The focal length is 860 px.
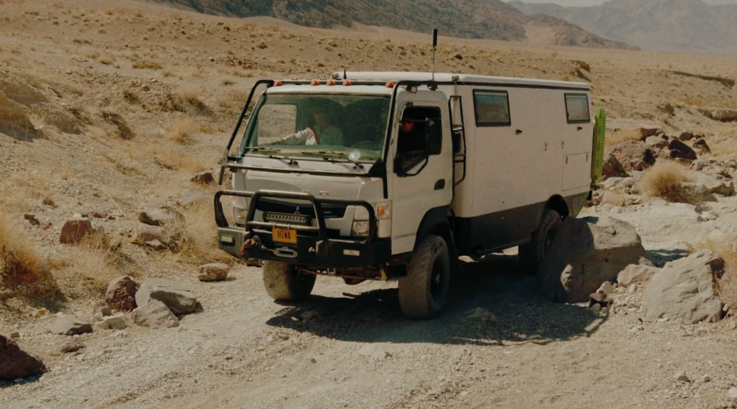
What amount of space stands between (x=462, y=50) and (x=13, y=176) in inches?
1987

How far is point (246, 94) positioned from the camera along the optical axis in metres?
30.5

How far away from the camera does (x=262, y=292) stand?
1084 centimetres

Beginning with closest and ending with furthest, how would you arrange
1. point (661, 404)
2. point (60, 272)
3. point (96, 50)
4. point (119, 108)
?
1. point (661, 404)
2. point (60, 272)
3. point (119, 108)
4. point (96, 50)

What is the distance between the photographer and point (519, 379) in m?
7.44

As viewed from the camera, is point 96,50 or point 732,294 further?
point 96,50

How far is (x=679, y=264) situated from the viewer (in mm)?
9250

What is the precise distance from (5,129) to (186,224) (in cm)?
553

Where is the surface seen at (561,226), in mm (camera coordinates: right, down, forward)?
(2501, 281, 11086)

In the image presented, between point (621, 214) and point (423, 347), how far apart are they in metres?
10.4

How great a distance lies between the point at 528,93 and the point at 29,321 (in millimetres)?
6631

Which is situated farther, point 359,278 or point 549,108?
point 549,108

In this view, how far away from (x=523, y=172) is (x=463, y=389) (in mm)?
4505

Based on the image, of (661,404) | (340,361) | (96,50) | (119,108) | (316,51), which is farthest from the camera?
(316,51)

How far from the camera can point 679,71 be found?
6800 centimetres

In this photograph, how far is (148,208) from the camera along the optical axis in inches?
527

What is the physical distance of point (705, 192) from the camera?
18797 millimetres

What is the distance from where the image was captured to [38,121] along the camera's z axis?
18328 mm

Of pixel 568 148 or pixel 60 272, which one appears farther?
pixel 568 148

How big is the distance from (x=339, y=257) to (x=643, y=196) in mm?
12580

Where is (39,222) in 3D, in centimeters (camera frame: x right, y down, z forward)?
(-458, 26, 1192)

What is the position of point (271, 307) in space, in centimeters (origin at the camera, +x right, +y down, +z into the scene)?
(-112, 119, 991)

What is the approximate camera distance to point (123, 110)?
24.7 meters
